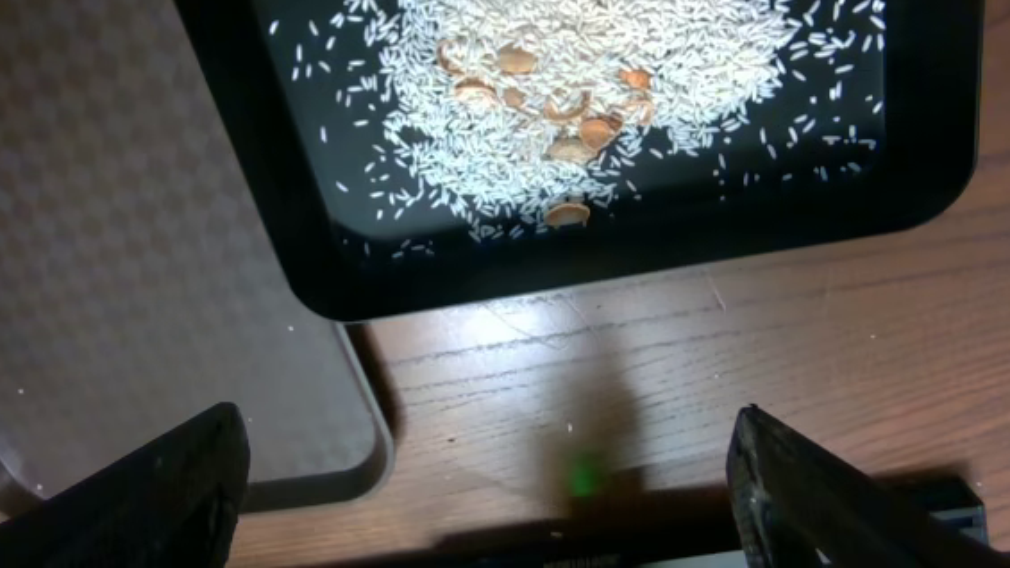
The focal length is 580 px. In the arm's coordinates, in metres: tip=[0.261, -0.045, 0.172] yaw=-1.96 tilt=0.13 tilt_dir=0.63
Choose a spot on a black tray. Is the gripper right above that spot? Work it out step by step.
Black tray: pixel (687, 227)
Where the gripper would land: (526, 179)
Gap right in the picture ≈ 0.072 m
Gap up in the picture ≈ -0.018 m
Picture right, in the arm's axes = (cos(yaw), sin(yaw)) = (cos(-1.96), sin(-1.96)) = (-0.379, -0.925)
Picture up, in the arm's axes = (-sin(yaw), cos(yaw)) = (0.925, -0.379)
Move = gap right × picture right + gap up × picture up = 0.072 × (-0.379, -0.925) + (-0.018) × (0.925, -0.379) = (-0.044, -0.060) m
Target = tip + move = (0.261, -0.045) + (-0.044, -0.060) = (0.217, -0.105) m
Length of the move = √((-0.044)² + (-0.060)²) = 0.074 m
Lined up (within 0.02 m)? 0.074 ≥ 0.02, so no
